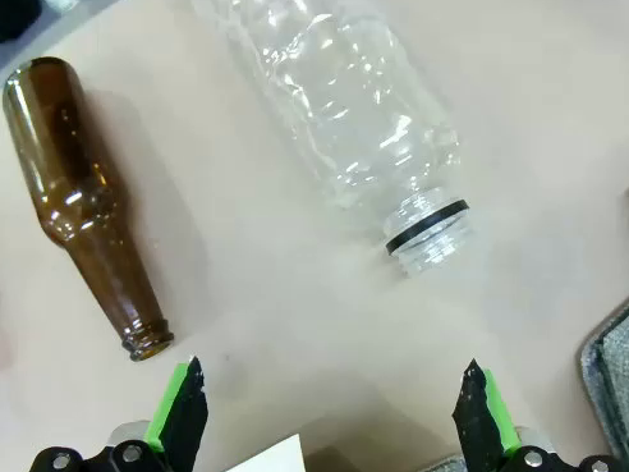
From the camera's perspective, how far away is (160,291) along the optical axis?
254 millimetres

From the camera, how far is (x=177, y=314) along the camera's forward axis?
251mm

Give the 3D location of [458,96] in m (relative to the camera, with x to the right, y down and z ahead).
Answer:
(0.082, -0.080, 0.249)

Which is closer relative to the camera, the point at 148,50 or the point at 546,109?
the point at 546,109

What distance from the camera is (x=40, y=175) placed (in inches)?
8.56

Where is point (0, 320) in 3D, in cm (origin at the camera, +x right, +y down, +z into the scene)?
(-21.8, 5.6, 26.7)

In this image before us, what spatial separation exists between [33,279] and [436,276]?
9.89 inches

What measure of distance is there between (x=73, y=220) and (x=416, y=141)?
0.187 m

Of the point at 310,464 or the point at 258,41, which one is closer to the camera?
the point at 310,464

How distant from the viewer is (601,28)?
0.799 ft

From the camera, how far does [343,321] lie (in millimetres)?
239

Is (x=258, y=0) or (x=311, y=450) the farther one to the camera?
(x=258, y=0)

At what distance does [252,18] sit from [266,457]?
257 mm

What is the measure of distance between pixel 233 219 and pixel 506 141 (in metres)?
0.159

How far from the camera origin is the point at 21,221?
27.5cm

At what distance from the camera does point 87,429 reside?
24.7cm

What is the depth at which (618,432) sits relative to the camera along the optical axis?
19.6 cm

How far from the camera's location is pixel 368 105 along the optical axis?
254 mm

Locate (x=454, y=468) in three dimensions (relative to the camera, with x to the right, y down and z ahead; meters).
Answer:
(0.071, 0.115, 0.205)

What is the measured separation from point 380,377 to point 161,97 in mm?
211

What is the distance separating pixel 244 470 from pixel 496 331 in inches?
5.90
